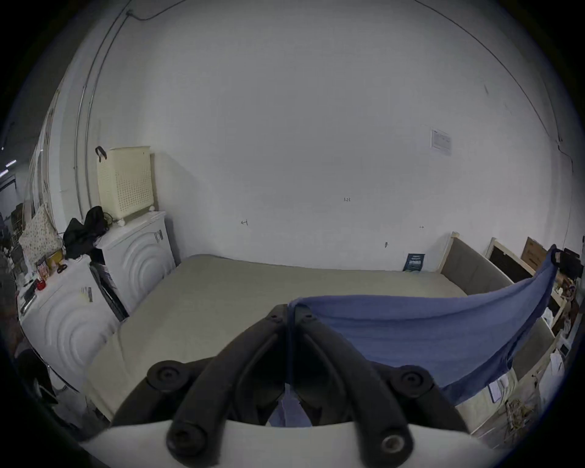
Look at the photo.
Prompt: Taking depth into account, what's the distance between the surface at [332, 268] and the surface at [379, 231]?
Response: 0.415 m

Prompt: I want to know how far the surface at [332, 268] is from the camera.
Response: 1.184 m

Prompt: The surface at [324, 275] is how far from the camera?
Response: 1.069 m

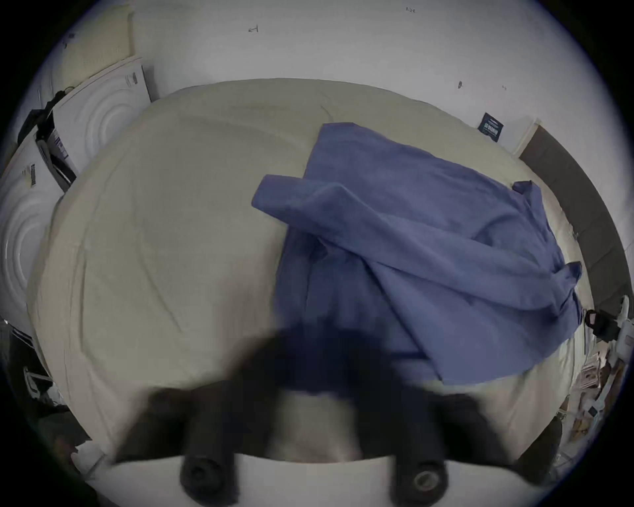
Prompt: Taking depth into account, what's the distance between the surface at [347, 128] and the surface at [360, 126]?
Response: 0.025 m

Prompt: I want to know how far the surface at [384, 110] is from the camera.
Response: 0.353 m

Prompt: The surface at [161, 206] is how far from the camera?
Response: 0.150 m

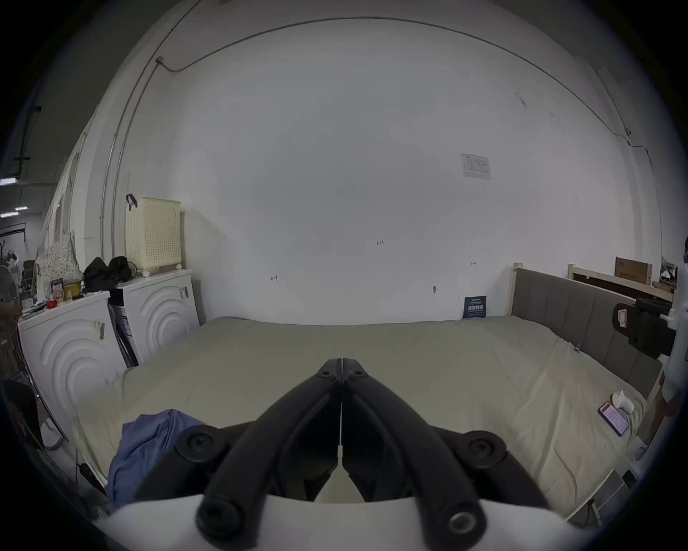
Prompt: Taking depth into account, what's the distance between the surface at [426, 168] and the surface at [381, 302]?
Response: 0.851 m

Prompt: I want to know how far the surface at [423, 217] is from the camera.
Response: 1.093 m

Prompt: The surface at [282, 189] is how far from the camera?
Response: 1.118 m

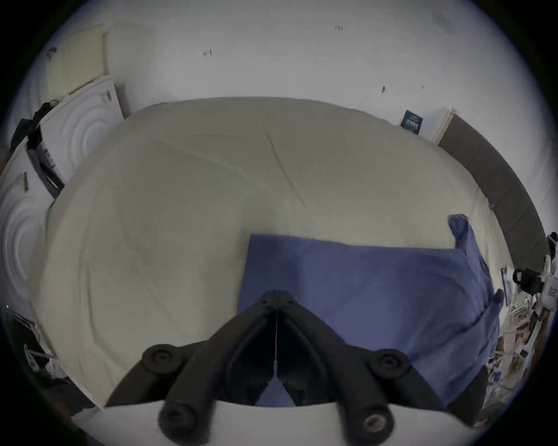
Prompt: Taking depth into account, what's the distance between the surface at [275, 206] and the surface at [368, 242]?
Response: 0.142 m

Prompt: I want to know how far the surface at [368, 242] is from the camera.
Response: 0.210 m

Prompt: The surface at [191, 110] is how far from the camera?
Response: 0.503 m

